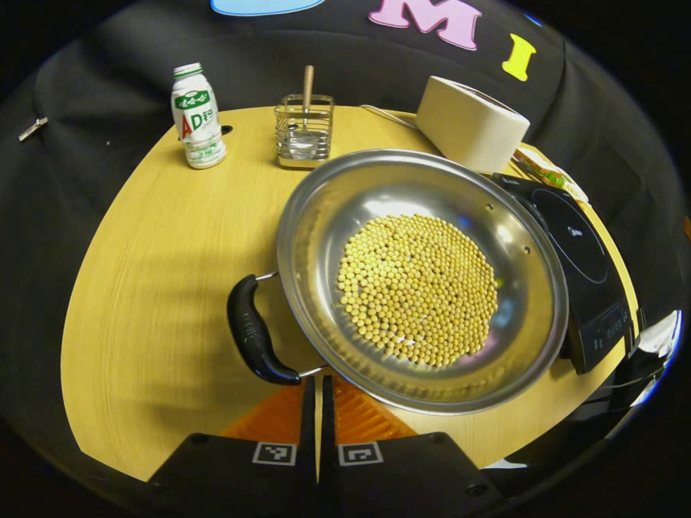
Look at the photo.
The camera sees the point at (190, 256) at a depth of 23.5 centimeters.
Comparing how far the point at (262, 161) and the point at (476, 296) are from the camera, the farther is the point at (262, 161).
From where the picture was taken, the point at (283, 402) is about 10.6 centimeters away.
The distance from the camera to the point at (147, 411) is 12.9 centimeters.
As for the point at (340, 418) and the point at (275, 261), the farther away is the point at (275, 261).
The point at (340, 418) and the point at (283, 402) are 3.1 centimeters apart.
